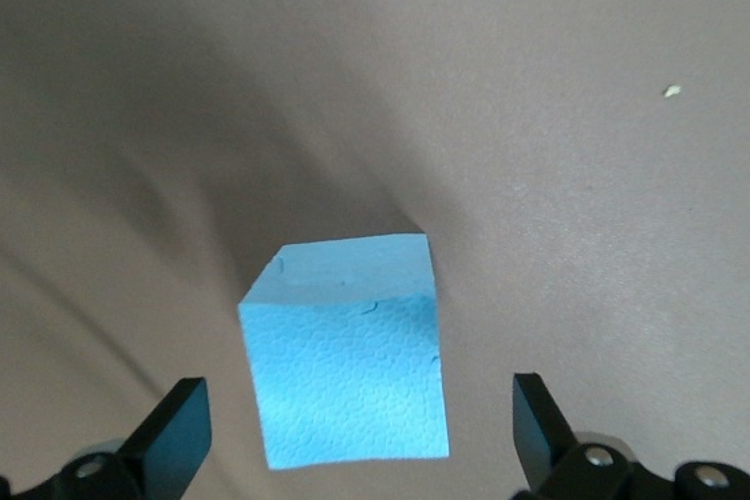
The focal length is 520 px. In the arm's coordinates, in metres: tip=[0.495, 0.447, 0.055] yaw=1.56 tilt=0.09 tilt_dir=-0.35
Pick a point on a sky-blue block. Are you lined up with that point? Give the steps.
Sky-blue block: pixel (338, 317)
Where the gripper would land: (362, 397)
Error right in the picture ≈ -0.006 m
Error up in the picture ≈ 0.030 m
Picture right, in the arm's axes = (cos(yaw), sin(yaw)) = (cos(1.56), sin(1.56)) = (0.011, 1.000)
Picture up, in the arm's axes = (-sin(yaw), cos(yaw)) = (-1.000, 0.011)
Move = error right · picture right + error up · picture up = -0.006 · (0.011, 1.000) + 0.030 · (-1.000, 0.011) = (-0.030, -0.006) m
Target = tip + move = (0.495, 0.447) + (-0.030, -0.006) = (0.465, 0.441) m
Distance to move = √((-0.030)² + (-0.006)²) = 0.031 m
Lined up (within 0.02 m)? 0.031 ≥ 0.02, so no
